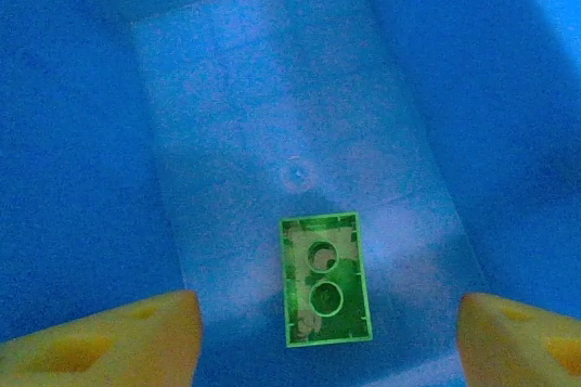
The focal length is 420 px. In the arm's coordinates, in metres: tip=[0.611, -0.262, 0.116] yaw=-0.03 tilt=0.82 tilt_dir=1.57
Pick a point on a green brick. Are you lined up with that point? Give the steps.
Green brick: at (322, 279)
Going straight down, the gripper lands at: (332, 314)
Offset right in the image ≈ -0.003 m
Offset up in the image ≈ 0.013 m
Image right, in the arm's axes = (cos(yaw), sin(yaw)) = (cos(-0.03), sin(-0.03)) = (1.000, -0.030)
Image up, in the arm's axes = (-sin(yaw), cos(yaw)) = (0.030, 1.000)
Move = offset right × image right + offset up × image up = -0.003 × (1.000, -0.030) + 0.013 × (0.030, 1.000) = (-0.003, 0.013) m
Goal = tip + move = (0.611, -0.262) + (-0.003, 0.013) = (0.608, -0.249) m
Length of the move = √((-0.003)² + 0.013²) = 0.013 m
Lined up (within 0.02 m)? 0.013 < 0.02, so yes
